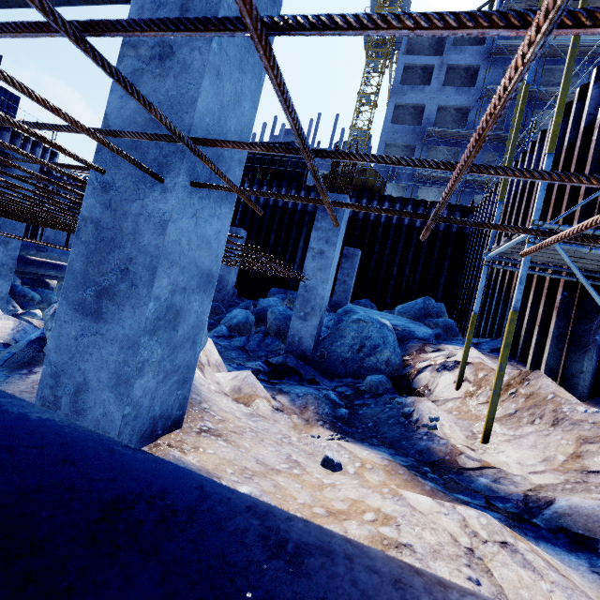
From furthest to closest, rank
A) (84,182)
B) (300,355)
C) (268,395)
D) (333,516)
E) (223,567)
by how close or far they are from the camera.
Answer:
(300,355) > (268,395) > (84,182) > (333,516) > (223,567)

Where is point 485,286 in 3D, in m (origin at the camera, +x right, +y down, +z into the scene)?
(5.82, -0.43, 9.43)

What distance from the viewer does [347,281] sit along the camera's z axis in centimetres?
1131

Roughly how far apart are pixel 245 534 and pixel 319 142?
256 feet

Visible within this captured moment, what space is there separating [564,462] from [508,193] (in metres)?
8.53

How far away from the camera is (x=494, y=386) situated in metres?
3.61

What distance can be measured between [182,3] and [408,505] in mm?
3186

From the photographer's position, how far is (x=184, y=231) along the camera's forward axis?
1.71 metres

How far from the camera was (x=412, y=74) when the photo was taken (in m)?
31.3

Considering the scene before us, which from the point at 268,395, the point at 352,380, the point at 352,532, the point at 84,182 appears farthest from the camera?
the point at 352,380

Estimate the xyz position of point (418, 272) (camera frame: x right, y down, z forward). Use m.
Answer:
(5.15, -1.20, 13.02)

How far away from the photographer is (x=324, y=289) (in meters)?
6.43

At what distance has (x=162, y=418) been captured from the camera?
1910 mm

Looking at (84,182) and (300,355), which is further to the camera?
(300,355)

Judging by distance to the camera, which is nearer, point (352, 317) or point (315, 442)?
point (315, 442)

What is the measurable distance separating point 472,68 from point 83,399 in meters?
40.0

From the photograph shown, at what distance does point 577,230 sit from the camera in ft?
3.38

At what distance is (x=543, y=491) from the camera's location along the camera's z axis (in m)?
2.69

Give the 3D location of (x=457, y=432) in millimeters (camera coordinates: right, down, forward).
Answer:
(1996, 1676, 3791)

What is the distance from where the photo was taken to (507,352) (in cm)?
359

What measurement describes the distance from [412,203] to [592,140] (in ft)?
26.7

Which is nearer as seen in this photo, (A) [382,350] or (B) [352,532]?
(B) [352,532]

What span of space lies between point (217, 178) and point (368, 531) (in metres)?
2.20
